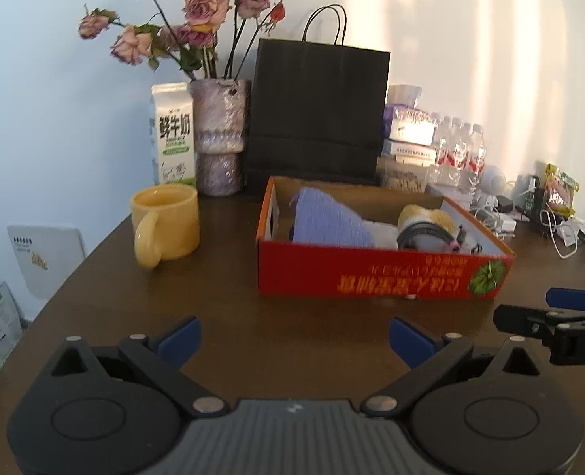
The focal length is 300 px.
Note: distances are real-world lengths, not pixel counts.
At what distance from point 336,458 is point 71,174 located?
928 mm

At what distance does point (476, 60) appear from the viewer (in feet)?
1.79

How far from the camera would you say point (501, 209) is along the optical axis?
664 millimetres

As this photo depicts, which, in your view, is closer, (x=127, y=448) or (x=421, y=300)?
(x=127, y=448)

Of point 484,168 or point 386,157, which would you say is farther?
point 484,168

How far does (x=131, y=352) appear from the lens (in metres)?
0.08

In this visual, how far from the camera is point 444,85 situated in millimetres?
584

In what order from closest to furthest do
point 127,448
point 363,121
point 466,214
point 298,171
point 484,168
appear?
point 127,448 → point 466,214 → point 363,121 → point 298,171 → point 484,168

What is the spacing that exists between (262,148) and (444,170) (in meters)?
0.43

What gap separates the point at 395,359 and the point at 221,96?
0.51 meters

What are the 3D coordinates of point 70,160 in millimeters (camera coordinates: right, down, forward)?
(-634, -225, 647)

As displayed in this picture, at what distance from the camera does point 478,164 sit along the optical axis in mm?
623

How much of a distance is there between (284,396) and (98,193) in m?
0.77

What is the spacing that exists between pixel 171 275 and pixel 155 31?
464 mm

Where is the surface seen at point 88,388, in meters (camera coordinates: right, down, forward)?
(-0.051, 0.037, 0.053)

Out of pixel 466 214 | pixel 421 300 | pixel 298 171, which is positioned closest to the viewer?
pixel 421 300

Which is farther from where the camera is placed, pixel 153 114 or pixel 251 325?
pixel 153 114

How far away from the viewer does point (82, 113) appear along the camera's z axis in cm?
59.0

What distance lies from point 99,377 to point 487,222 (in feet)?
2.42

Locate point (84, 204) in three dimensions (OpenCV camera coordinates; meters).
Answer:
(-0.612, -0.103, 0.708)

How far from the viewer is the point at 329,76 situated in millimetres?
495

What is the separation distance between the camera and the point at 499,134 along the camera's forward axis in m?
0.63

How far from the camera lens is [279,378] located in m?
0.23
